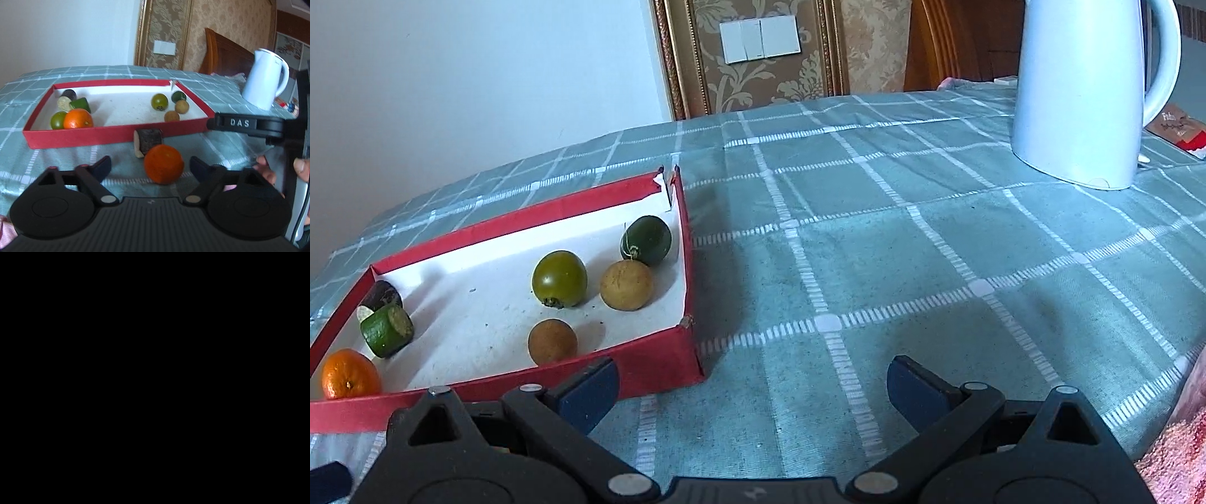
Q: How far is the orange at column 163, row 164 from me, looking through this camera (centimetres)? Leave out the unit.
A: 13.8
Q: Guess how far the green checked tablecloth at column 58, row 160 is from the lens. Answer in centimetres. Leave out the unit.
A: 15.2
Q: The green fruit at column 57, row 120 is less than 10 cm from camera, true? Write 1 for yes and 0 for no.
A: 0
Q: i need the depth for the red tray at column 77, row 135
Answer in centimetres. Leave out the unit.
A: 16.6
